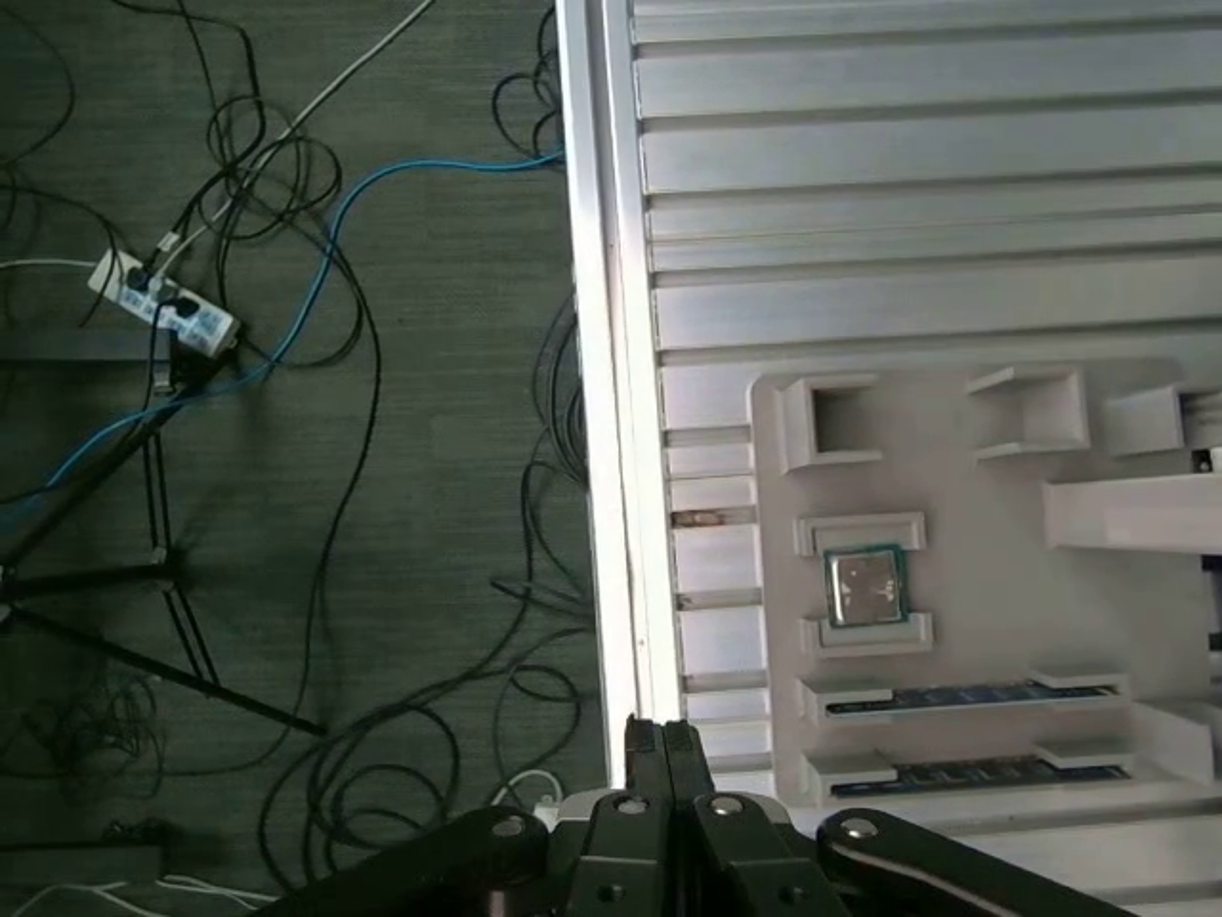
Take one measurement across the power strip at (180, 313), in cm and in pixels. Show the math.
Actual size ≈ 24.7 cm
Endpoints: (97, 264), (230, 343)
Apparent size = √((230 - 97)² + (343 - 264)²) = 155 px
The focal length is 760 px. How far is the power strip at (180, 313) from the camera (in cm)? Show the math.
Distance from the camera = focal length · actual size / apparent size = 760 · 24.7 / 155 = 121.1 cm
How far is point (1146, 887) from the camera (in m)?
0.369
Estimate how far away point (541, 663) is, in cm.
121.1
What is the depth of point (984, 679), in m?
0.362
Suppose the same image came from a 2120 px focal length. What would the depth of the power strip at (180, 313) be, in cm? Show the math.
Distance from the camera = focal length · actual size / apparent size = 2120 · 24.7 / 155 = 337.8 cm
